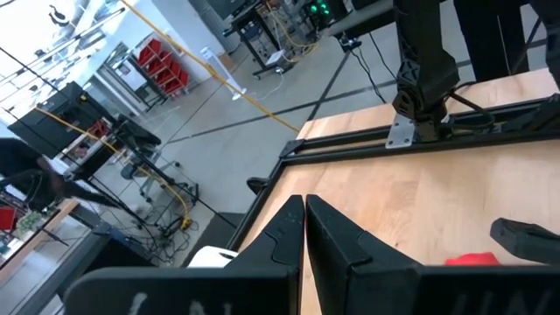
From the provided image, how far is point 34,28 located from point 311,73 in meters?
4.499

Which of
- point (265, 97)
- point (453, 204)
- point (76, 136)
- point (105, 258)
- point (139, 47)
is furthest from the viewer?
point (139, 47)

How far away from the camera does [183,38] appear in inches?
209.22

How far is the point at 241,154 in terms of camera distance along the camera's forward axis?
3.067 metres

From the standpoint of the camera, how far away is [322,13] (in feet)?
15.020

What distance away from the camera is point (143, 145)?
3288 mm

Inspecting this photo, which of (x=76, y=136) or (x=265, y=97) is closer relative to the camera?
(x=76, y=136)

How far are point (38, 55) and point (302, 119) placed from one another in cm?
464.7

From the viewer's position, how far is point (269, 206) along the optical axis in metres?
0.667

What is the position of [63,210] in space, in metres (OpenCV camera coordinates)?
(-1.682, 0.387, 2.154)

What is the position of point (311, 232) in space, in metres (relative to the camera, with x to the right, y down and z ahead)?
(0.009, 0.023, 0.091)

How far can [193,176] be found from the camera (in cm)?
337.0

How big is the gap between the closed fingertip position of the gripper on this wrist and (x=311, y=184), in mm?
530

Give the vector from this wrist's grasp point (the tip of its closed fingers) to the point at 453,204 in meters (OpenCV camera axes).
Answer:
(0.242, 0.046, 0.304)

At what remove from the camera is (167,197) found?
3.199 metres

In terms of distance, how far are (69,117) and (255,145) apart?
1632mm

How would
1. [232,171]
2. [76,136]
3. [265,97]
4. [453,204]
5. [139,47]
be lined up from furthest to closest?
1. [139,47]
2. [265,97]
3. [232,171]
4. [76,136]
5. [453,204]

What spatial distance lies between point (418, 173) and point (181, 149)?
14.163ft

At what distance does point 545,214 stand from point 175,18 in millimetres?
5979

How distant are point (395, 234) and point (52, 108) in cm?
268.2

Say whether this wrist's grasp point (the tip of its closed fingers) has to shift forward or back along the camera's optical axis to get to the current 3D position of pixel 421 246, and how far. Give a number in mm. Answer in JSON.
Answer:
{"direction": "forward", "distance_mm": 287}

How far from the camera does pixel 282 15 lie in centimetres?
450.6

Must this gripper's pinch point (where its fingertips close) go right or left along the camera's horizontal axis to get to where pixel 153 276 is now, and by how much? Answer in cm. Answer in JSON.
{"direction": "left", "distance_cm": 2.6}

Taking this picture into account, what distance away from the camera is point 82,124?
7.627 feet

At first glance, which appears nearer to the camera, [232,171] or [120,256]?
[120,256]

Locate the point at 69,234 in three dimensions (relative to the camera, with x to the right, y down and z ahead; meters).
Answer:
(-1.916, 0.666, 2.524)
